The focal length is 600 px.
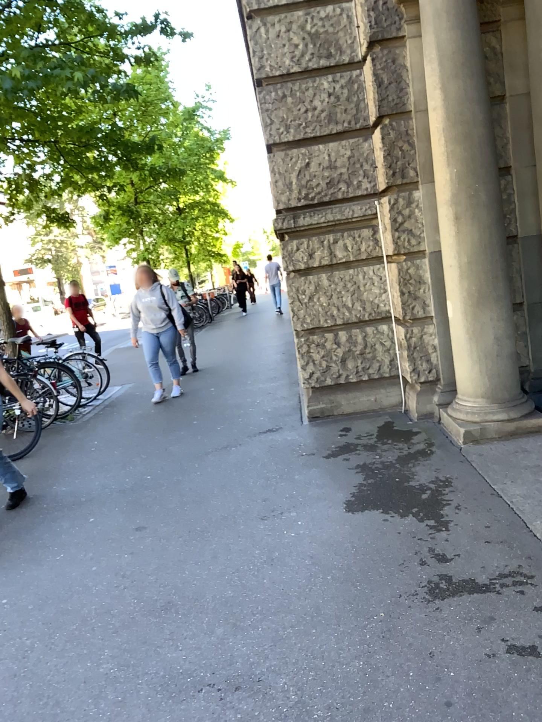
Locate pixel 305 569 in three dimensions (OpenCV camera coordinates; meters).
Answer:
(0.15, 0.97, 2.78)

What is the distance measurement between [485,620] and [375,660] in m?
0.44

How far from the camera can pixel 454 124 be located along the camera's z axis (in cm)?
381

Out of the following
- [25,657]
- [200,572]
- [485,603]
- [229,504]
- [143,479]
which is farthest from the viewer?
[143,479]

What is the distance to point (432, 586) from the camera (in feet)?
8.11

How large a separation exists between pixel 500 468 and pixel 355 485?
2.77ft

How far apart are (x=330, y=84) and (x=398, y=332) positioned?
79.2 inches

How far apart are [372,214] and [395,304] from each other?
0.79 metres

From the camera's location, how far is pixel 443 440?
13.8 feet

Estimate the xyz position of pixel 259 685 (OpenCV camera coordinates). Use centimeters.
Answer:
(-4, 113, 208)

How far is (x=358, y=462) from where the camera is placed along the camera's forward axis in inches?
159

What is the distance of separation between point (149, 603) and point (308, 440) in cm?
219

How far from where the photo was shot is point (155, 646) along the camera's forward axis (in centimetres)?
239

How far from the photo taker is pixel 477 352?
13.4 feet

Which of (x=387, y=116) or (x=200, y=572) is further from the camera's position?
(x=387, y=116)

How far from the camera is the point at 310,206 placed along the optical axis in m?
4.93

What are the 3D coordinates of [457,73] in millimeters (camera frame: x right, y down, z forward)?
(1155, -1782, 3766)

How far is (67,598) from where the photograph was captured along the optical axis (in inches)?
113

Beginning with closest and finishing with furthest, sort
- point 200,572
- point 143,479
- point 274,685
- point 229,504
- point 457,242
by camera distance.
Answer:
point 274,685
point 200,572
point 229,504
point 457,242
point 143,479

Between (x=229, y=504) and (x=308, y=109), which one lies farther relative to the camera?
(x=308, y=109)

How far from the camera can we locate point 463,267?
158 inches

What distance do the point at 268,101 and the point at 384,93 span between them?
920 mm

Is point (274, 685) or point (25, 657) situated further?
point (25, 657)
